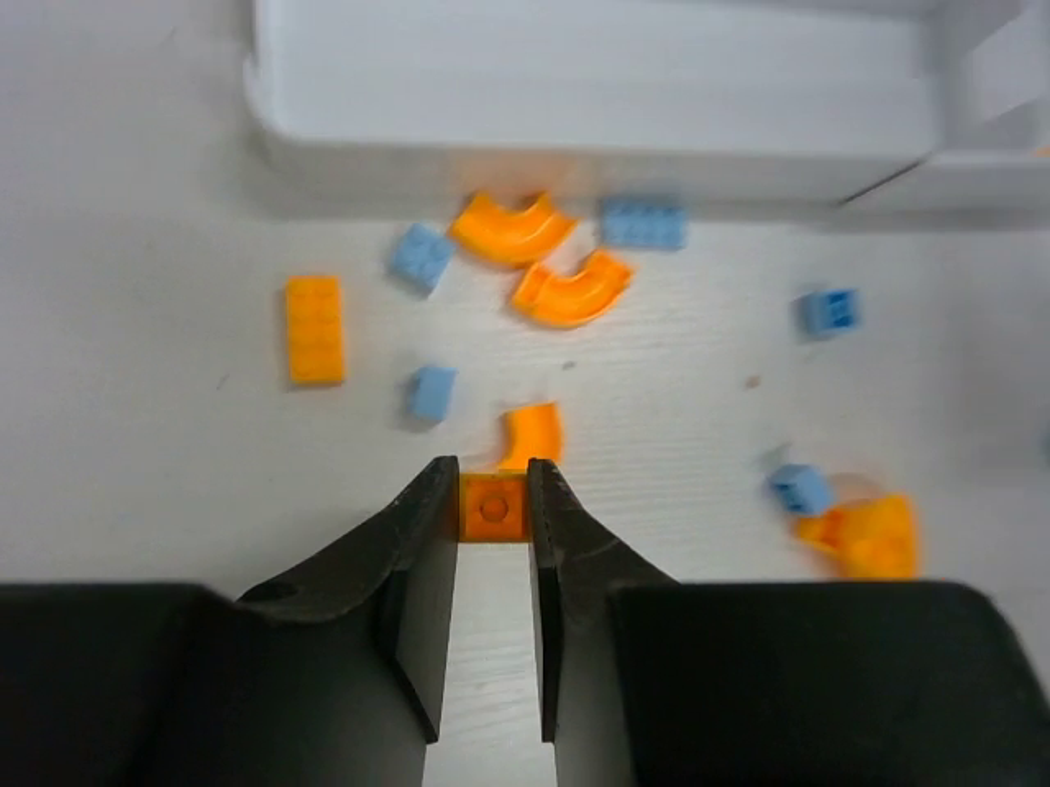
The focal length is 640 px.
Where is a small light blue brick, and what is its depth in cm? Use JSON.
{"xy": [424, 253], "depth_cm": 20.1}
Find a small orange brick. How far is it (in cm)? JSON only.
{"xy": [494, 507], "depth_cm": 13.5}
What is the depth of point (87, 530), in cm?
18.3
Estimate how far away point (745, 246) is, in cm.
23.8
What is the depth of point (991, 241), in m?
0.265
